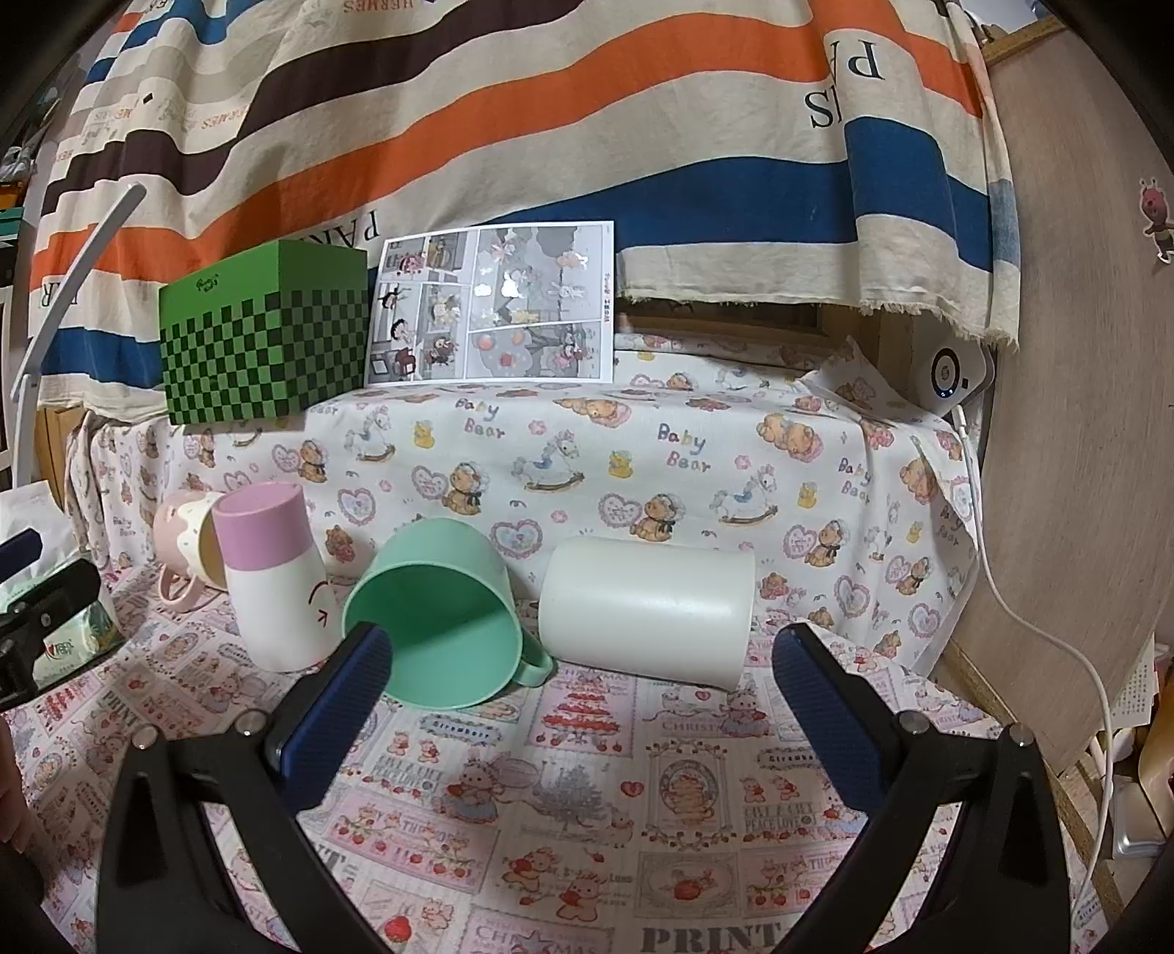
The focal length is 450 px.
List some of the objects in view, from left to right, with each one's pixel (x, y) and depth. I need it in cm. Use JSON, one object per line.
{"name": "green checkered box", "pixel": [272, 329], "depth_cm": 24.5}
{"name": "pink and white tumbler", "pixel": [288, 614], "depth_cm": 21.8}
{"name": "white cylinder", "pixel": [288, 615], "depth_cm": 21.8}
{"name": "green mug", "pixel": [439, 590], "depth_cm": 26.7}
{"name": "comic print sheet", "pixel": [528, 301], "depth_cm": 36.1}
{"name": "white cylinder", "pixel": [672, 613], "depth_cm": 21.4}

